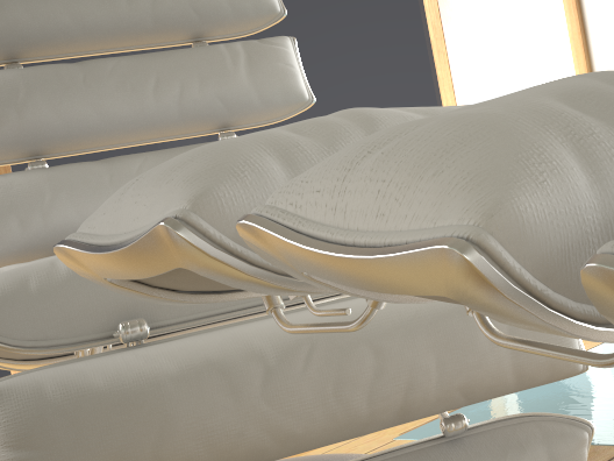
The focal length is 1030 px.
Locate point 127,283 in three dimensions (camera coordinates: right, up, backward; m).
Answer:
(-0.09, -0.03, -0.52)

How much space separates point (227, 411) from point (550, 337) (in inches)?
12.6

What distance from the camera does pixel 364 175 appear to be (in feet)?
1.15

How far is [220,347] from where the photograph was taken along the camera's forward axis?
890 millimetres

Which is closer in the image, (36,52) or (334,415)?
(334,415)

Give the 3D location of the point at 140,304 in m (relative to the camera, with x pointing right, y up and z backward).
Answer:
(-0.15, -0.07, -0.95)

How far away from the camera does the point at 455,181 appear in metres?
0.32

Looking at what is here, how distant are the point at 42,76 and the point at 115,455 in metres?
0.81

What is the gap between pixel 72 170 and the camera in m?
1.47

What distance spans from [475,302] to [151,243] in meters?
0.18

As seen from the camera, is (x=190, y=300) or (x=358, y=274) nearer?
(x=358, y=274)

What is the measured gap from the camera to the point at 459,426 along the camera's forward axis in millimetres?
994

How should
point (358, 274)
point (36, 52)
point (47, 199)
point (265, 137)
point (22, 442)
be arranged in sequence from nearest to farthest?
point (358, 274) < point (265, 137) < point (22, 442) < point (47, 199) < point (36, 52)

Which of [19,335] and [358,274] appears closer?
[358,274]

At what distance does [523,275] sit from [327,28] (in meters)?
3.25

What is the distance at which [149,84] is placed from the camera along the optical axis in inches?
60.6

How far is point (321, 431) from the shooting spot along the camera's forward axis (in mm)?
901

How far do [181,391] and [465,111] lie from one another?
0.54m

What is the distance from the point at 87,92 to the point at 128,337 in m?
0.68

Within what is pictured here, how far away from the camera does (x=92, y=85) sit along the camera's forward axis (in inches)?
59.7

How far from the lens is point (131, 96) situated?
5.02 feet

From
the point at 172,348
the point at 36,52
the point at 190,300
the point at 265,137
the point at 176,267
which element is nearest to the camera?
the point at 176,267

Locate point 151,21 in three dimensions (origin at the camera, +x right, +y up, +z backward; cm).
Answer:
(-23, 32, -161)
